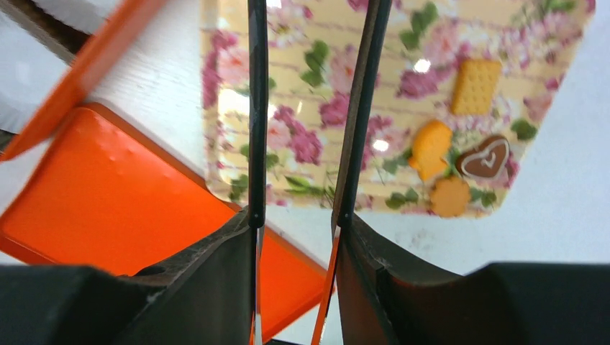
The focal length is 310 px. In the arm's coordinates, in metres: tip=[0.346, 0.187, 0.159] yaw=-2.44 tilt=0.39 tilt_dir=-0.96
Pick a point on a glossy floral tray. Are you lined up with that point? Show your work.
Glossy floral tray: at (524, 32)
Where the gripper would land: (292, 117)
Gap right in the picture ≈ 0.190 m
Gap up in the picture ≈ 0.071 m
Picture right, in the arm's axes = (cos(yaw), sin(yaw)) = (cos(-2.44), sin(-2.44)) = (-0.764, -0.645)
Picture up, in the arm's axes = (-sin(yaw), cos(yaw)) = (0.645, -0.764)
Move = gap right × picture right + gap up × picture up = 0.190 × (-0.764, -0.645) + 0.071 × (0.645, -0.764) = (-0.099, -0.177) m
New position = tip + move = (0.346, 0.187) + (-0.099, -0.177) = (0.247, 0.010) m
Distance to move = √((-0.099)² + (-0.177)²) = 0.203 m
Lined up (within 0.02 m)? 0.203 ≥ 0.02, so no
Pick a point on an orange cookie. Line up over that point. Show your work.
Orange cookie: at (449, 195)
Where the gripper would land: (292, 117)
Gap right in the picture ≈ 0.155 m
Gap up in the picture ≈ -0.077 m
Picture right, in the arm's axes = (cos(yaw), sin(yaw)) = (cos(-2.44), sin(-2.44)) = (-0.764, -0.645)
Picture up, in the arm's axes = (-sin(yaw), cos(yaw)) = (0.645, -0.764)
Move = gap right × picture right + gap up × picture up = 0.155 × (-0.764, -0.645) + (-0.077) × (0.645, -0.764) = (-0.168, -0.041) m
New position = tip + move = (0.346, 0.187) + (-0.168, -0.041) = (0.178, 0.146) m
Distance to move = √((-0.168)² + (-0.041)²) = 0.173 m
Already lined up (within 0.02 m)? 0.173 ≥ 0.02, so no
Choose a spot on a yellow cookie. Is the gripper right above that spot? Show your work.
Yellow cookie: at (479, 71)
Where the gripper would land: (292, 117)
Gap right in the picture ≈ 0.154 m
Gap up in the picture ≈ 0.041 m
Picture right, in the arm's axes = (cos(yaw), sin(yaw)) = (cos(-2.44), sin(-2.44)) = (-0.764, -0.645)
Picture up, in the arm's axes = (-sin(yaw), cos(yaw)) = (0.645, -0.764)
Move = gap right × picture right + gap up × picture up = 0.154 × (-0.764, -0.645) + 0.041 × (0.645, -0.764) = (-0.091, -0.131) m
New position = tip + move = (0.346, 0.187) + (-0.091, -0.131) = (0.255, 0.056) m
Distance to move = √((-0.091)² + (-0.131)²) = 0.160 m
Lined up (within 0.02 m)? 0.160 ≥ 0.02, so no
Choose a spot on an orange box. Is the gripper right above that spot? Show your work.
Orange box: at (113, 206)
Where the gripper would land: (292, 117)
Gap right in the picture ≈ -0.182 m
Gap up in the picture ≈ -0.093 m
Picture right, in the arm's axes = (cos(yaw), sin(yaw)) = (cos(-2.44), sin(-2.44)) = (-0.764, -0.645)
Picture up, in the arm's axes = (-sin(yaw), cos(yaw)) = (0.645, -0.764)
Move = gap right × picture right + gap up × picture up = -0.182 × (-0.764, -0.645) + (-0.093) × (0.645, -0.764) = (0.079, 0.188) m
New position = tip + move = (0.346, 0.187) + (0.079, 0.188) = (0.425, 0.375) m
Distance to move = √(0.079² + 0.188²) = 0.204 m
Lined up (within 0.02 m)? 0.204 ≥ 0.02, so no
